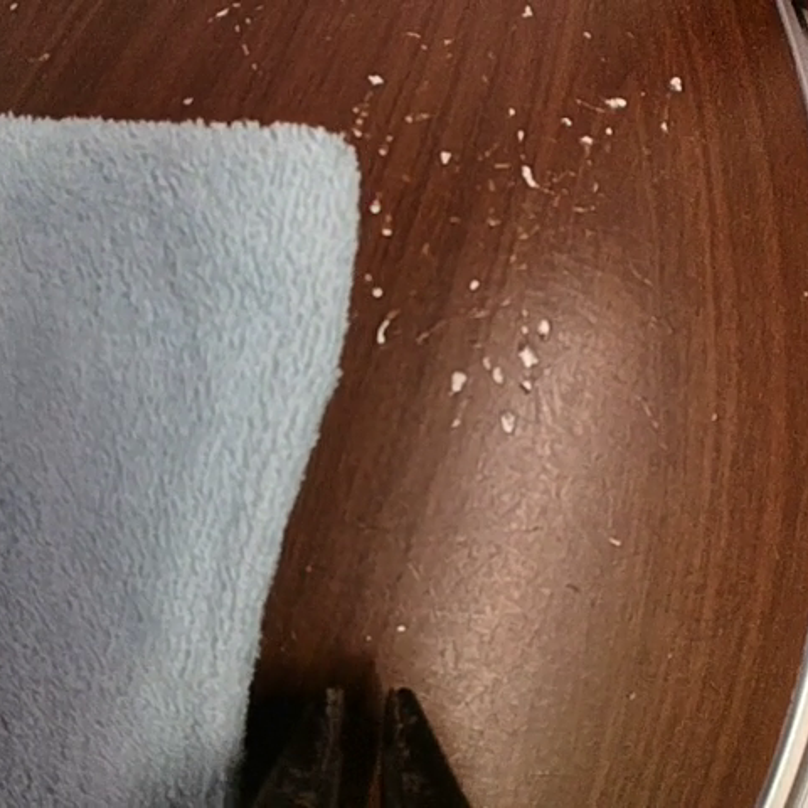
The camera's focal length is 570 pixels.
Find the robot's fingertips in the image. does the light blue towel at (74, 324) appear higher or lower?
The light blue towel at (74, 324) is higher in the image.
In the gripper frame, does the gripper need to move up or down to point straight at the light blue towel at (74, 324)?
It's up in the gripper's frame.
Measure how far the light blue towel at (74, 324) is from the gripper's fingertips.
That's about 8.9 cm.
